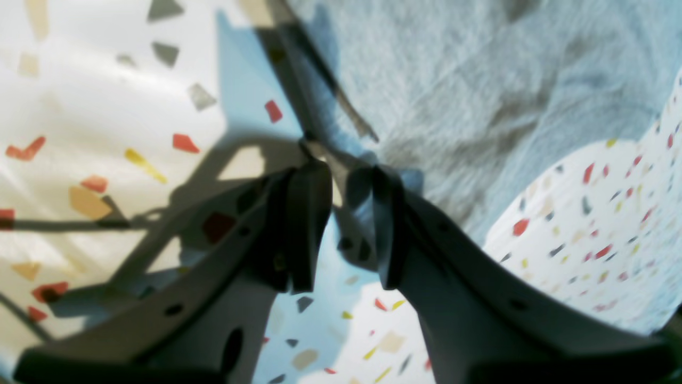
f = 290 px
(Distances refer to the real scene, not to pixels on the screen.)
**How far are point <13, 27> and point <500, 79> from each other? A rough figure will do.**
About 18 centimetres.

**quick q: point <487, 145> farther from cam than point <165, 30>?**
Yes.

**Tell which is farther away: point <500, 79> or point <13, 27>.**
Point <500, 79>.

**Which of these two is further from the camera: point <187, 172>, point <143, 26>?**
Point <187, 172>.

**Measure how far point <447, 304> and point <187, 172> are from each other. A rough figure will do.**
About 10 centimetres.

**please estimate depth for point <447, 304>
A rough figure will do.**
About 7 centimetres.

